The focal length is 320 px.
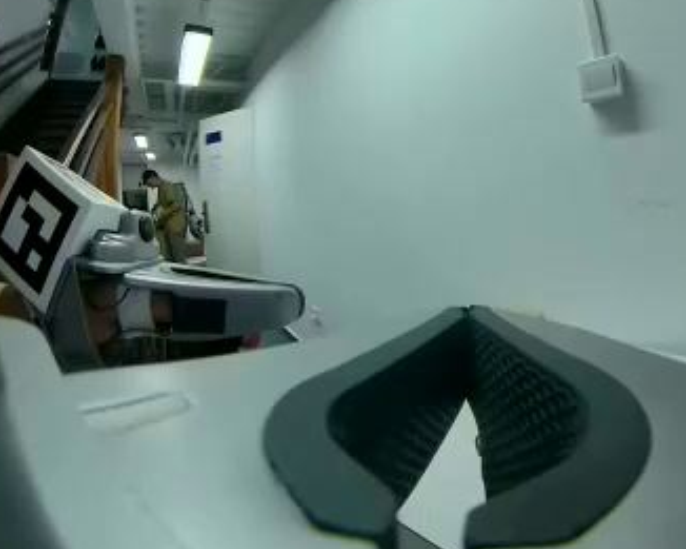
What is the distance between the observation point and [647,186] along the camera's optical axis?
0.397 meters

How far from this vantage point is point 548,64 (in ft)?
1.604

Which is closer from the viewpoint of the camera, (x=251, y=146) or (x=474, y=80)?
(x=474, y=80)

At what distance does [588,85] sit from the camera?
0.399m

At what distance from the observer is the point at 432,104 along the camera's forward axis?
0.849m

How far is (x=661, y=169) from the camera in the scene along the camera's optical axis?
361 millimetres

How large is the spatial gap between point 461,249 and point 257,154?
245.3 centimetres

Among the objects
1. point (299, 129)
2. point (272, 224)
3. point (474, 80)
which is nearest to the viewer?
point (474, 80)

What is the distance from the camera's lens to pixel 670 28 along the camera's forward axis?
0.781 ft

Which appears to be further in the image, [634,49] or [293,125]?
[293,125]

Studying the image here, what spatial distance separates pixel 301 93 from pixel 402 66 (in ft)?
3.350

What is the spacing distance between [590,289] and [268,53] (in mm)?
2866

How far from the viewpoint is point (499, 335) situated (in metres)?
0.092

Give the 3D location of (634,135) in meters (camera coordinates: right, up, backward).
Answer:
(0.531, 0.229, -0.384)

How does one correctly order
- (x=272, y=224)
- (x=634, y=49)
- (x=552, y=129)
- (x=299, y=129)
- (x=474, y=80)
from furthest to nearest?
(x=272, y=224), (x=299, y=129), (x=474, y=80), (x=552, y=129), (x=634, y=49)

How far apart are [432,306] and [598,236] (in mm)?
633

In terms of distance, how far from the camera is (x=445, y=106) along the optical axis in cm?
80.7

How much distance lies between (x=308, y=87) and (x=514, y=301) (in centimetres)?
159.2

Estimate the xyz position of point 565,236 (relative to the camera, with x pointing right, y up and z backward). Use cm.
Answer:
(47.9, 5.7, -59.4)

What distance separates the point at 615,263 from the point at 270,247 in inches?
103.36

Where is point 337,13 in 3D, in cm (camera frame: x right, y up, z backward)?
(-13.2, 123.9, -128.2)

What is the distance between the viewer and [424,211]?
1009mm

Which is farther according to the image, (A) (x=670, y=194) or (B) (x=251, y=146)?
(B) (x=251, y=146)
